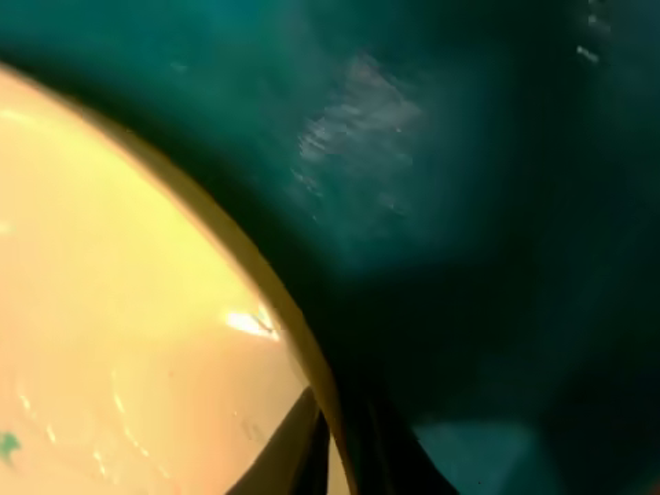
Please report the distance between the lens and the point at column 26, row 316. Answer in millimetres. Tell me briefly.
The point at column 26, row 316 appears at a camera distance of 117mm.
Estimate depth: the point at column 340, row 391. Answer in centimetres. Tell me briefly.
The point at column 340, row 391 has a depth from the camera of 9.8cm.
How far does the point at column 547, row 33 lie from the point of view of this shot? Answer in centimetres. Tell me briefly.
The camera is separated from the point at column 547, row 33 by 6.6cm.
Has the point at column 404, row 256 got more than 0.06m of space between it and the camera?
Yes.
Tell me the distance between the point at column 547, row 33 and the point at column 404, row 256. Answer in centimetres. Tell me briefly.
From the point at column 547, row 33 to the point at column 404, row 256 it is 4.3cm.
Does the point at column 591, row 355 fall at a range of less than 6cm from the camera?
No.
